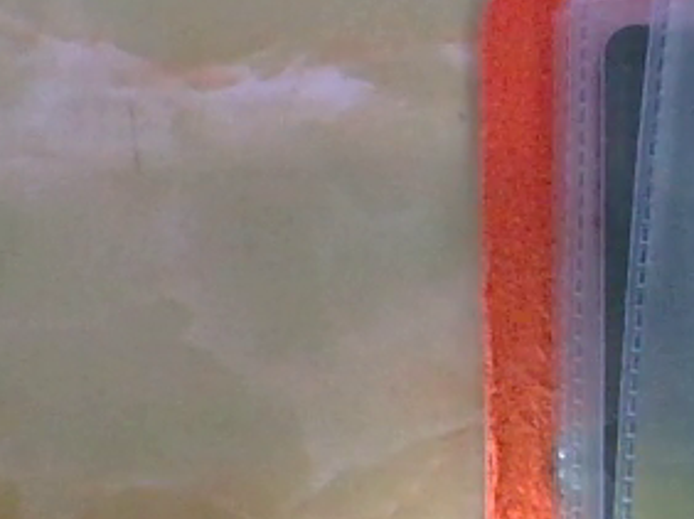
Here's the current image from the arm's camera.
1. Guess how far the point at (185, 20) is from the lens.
That's 98 mm.
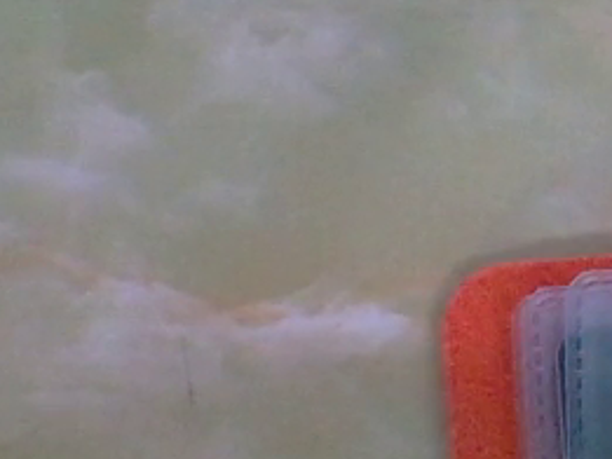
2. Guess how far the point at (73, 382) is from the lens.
That's 96 mm.
